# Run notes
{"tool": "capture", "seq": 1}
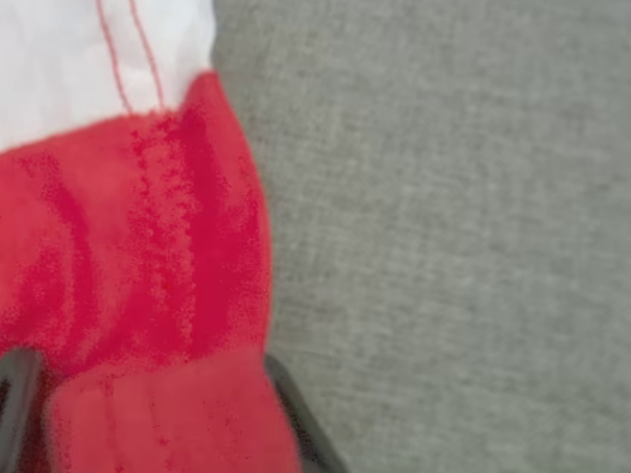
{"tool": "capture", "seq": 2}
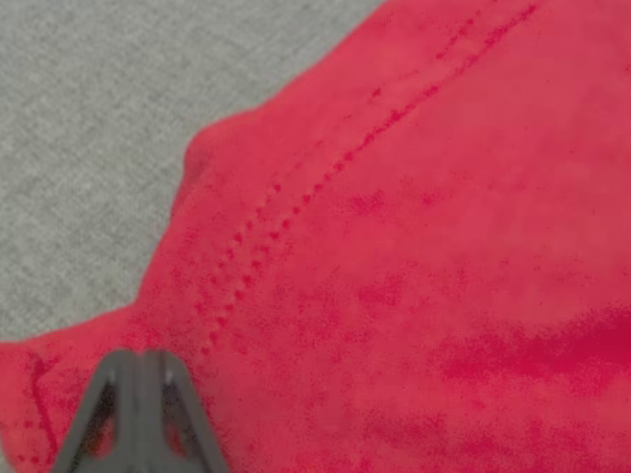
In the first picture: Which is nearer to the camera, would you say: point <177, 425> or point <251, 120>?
point <177, 425>
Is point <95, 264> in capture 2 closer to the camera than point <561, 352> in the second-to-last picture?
no
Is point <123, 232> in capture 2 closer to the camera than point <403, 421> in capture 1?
no
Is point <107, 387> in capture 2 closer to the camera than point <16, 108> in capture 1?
yes
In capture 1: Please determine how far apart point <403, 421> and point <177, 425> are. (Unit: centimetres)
about 3.3cm
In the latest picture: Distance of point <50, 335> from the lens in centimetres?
about 11.4cm
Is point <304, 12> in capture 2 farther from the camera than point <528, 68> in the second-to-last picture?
yes
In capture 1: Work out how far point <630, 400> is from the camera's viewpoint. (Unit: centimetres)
about 10.5cm
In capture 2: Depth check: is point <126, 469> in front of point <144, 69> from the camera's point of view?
yes
